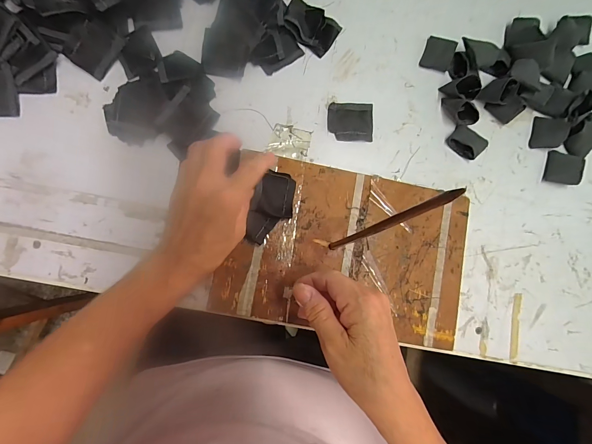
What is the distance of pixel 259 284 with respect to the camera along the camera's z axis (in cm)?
33.3

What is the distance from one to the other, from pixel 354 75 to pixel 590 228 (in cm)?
35.1

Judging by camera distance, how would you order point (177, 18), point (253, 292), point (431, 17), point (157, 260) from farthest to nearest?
1. point (431, 17)
2. point (177, 18)
3. point (253, 292)
4. point (157, 260)

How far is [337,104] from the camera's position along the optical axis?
1.240 ft

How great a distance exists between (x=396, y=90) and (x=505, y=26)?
0.596 feet

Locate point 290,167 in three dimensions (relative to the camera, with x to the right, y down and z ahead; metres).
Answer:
(-0.006, -0.062, 0.353)

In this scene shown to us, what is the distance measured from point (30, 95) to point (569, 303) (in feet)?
2.192

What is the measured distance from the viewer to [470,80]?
36.5 centimetres

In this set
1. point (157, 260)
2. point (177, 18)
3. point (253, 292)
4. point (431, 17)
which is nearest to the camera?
point (157, 260)

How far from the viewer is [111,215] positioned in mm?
339

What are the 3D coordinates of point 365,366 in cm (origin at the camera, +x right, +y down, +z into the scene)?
(4.8, 10.0, 21.5)

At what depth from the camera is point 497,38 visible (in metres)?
0.411

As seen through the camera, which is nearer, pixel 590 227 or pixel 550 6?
pixel 590 227

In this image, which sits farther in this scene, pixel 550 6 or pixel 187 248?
pixel 550 6

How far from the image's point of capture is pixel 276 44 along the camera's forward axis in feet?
1.214

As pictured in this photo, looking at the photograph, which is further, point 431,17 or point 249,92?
point 431,17

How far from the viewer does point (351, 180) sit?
1.169 feet

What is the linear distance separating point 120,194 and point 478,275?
42.1 centimetres

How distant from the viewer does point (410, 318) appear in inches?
13.58

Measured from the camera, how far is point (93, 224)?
0.335 metres

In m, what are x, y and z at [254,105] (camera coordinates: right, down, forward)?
(-0.049, -0.138, 0.369)

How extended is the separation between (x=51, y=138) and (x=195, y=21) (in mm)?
212

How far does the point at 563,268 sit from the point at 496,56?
0.884 feet
